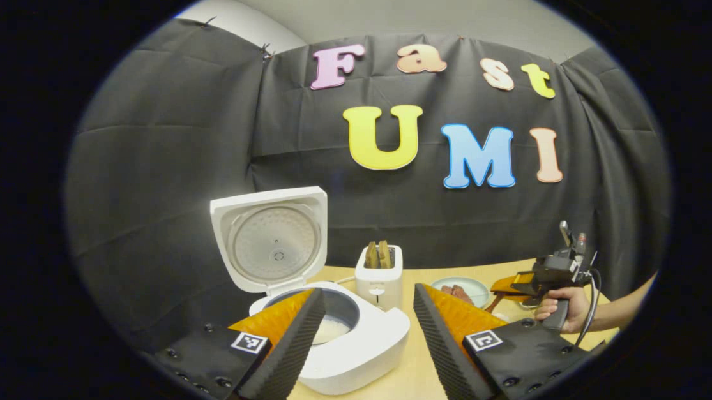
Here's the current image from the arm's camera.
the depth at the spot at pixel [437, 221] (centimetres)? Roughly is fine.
86cm

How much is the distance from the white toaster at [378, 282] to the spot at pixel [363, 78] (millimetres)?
1004mm

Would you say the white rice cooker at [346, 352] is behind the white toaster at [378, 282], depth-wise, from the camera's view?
no

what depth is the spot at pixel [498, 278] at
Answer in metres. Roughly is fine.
0.62m

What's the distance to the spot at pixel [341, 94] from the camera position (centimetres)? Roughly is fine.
89cm

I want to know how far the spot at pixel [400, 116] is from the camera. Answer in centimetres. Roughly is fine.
83cm

